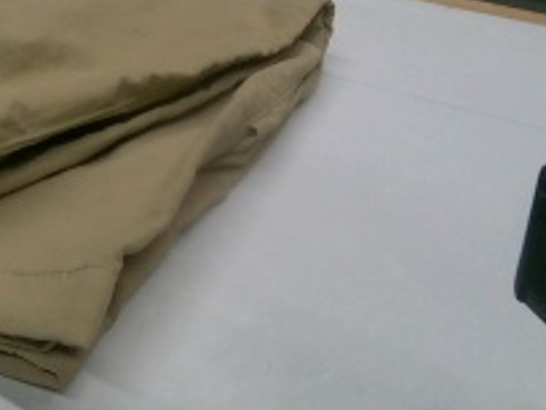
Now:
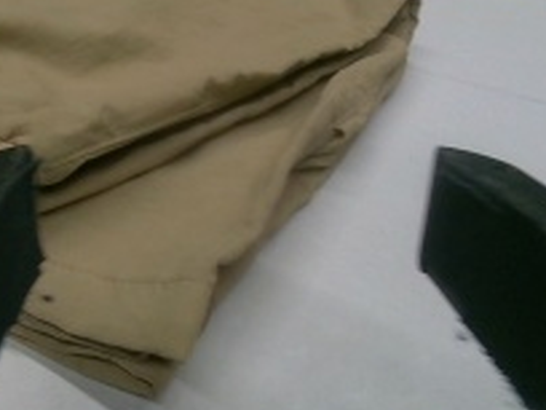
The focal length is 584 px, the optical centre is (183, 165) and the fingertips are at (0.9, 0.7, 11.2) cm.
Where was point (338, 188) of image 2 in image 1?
[254, 185]
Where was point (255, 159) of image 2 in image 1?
[168, 155]
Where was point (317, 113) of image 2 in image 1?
[228, 111]
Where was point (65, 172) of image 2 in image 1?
out of view
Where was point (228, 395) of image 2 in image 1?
[137, 382]
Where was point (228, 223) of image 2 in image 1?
[137, 215]
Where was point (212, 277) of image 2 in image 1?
[117, 264]
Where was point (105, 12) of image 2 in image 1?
[28, 21]
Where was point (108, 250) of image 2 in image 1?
[19, 247]
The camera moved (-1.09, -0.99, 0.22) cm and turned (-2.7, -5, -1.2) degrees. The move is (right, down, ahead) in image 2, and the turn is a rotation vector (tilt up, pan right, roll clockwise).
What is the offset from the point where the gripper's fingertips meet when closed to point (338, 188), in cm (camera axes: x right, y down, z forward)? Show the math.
Same point in image 1: (254, 185)
Lens distortion: small
Without the rotation = (254, 185) rotated by (2.7, 5, 1.2) degrees = (306, 160)
Disparity in x = 306 - 338 = -32 px
Pixels from centre = 306 - 183 = 123 px
Depth = (focal length * move right - pixels from centre * move ahead) / disparity = (584 * (-1.09) - 123 * 0.22) / (-32) = (-636.56 - 27.06) / (-32) = -663.62 / (-32) = 20.7 cm
Right of the camera = (x - centre x) * depth / focal length = (338 - 183) * 20.7 / 584 = 5.5 cm
Down from the camera = (y - centre y) * depth / focal length = (188 - 165) * 20.7 / 584 = 0.8 cm
From the fingertips = (right, down, depth) - fingertips = (5.5, 0.8, 20.7) - (0.9, 0.7, 11.2) = (4.6, 0.1, 9.5) cm
Between the fingers? no
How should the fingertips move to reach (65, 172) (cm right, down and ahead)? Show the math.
Same point in image 1: out of view, so can't triangulate
Depth ≈ 17.7 cm
Right of the camera = (x - centre x) * depth / focal length = (65 - 183) * 17.7 / 584 = -3.6 cm
Down from the camera = (y - centre y) * depth / focal length = (172 - 165) * 17.7 / 584 = 0.2 cm
From the fingertips = (right, down, depth) - fingertips = (-3.6, 0.2, 17.7) - (0.9, 0.7, 11.2) = (-4.5, -0.5, 6.5) cm
Between the fingers? no
